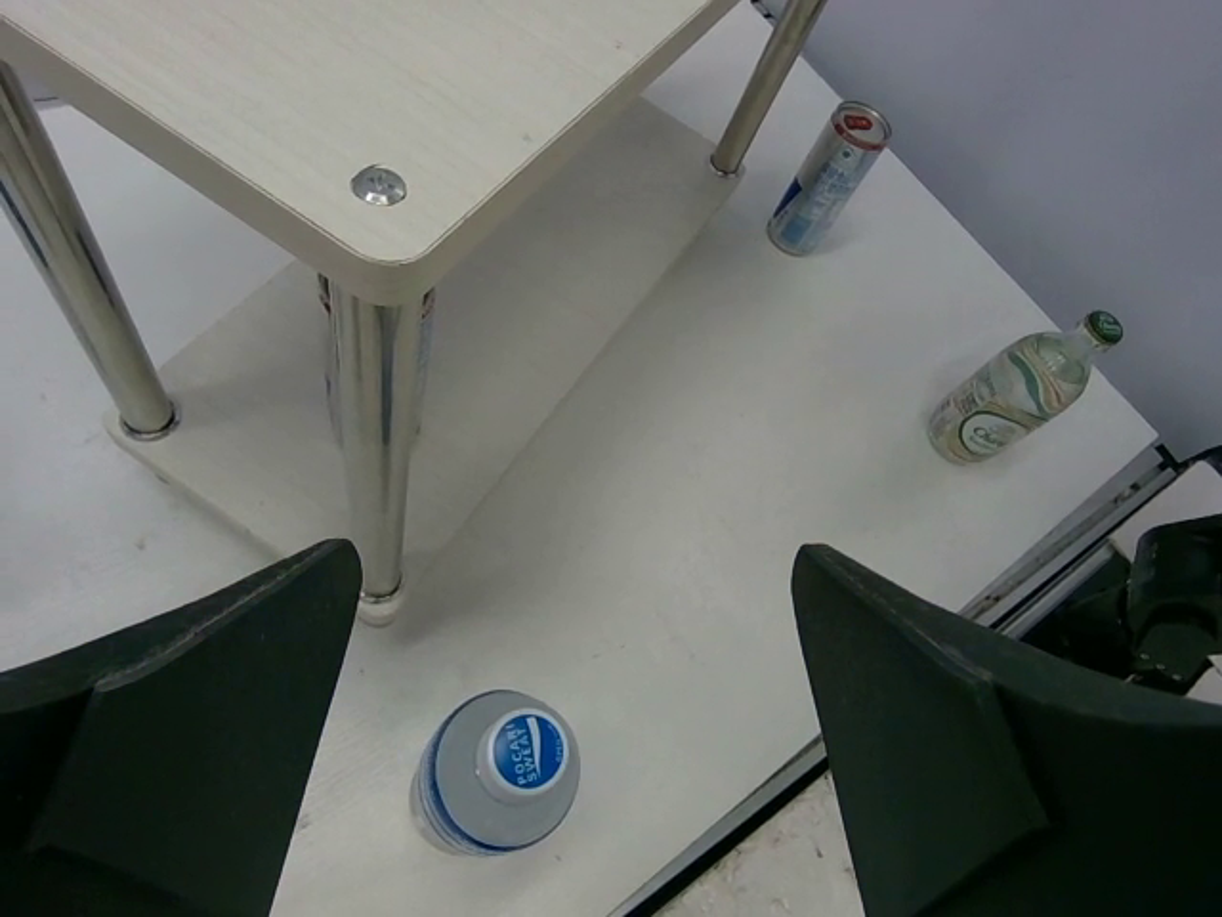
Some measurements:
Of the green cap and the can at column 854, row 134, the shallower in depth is the green cap.
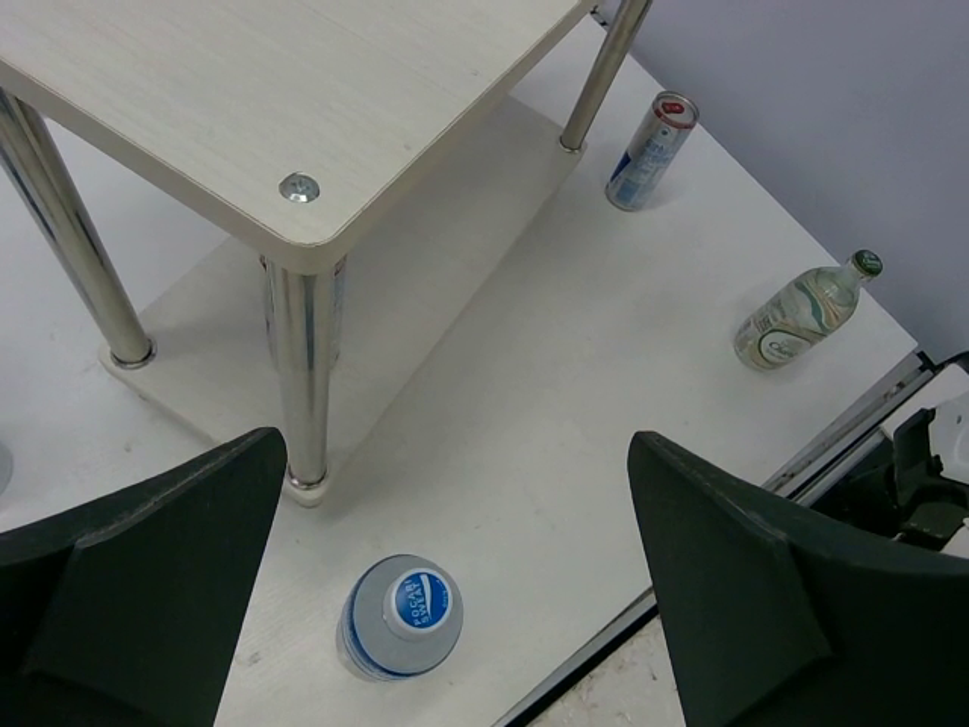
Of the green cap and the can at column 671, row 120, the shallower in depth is the green cap.
